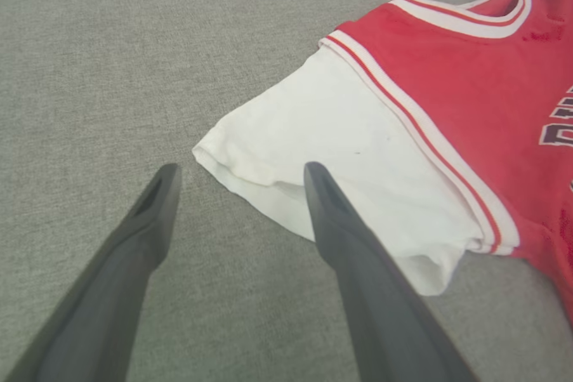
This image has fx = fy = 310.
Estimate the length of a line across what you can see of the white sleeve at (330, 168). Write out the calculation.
Actual span: about 13.3 cm
Edges: (256, 97), (448, 282)
Span in pixels = sqrt((448 - 256)^2 + (282 - 97)^2) = 267 px
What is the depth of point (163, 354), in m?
0.122
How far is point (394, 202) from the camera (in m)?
0.154
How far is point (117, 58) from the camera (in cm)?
19.7
